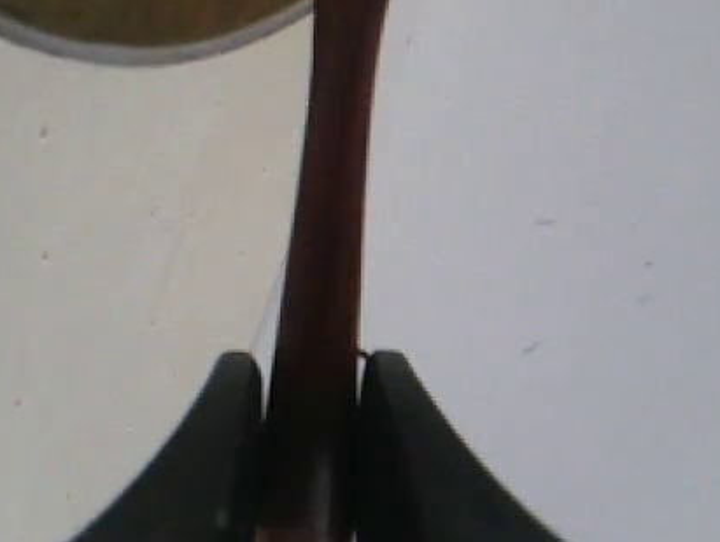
The point at <70, 399> and the point at <607, 235>: distance?
a. 0.287 m b. 0.433 m c. 0.190 m d. 0.654 m
Answer: c
How far is the point at <70, 399> from me, looking through this camera?
a. 0.306 m b. 0.555 m c. 1.004 m
Answer: a
Would you say the point at <242, 235> or the point at <573, 214> is farther from the camera?
a. the point at <242, 235> b. the point at <573, 214>
Answer: a
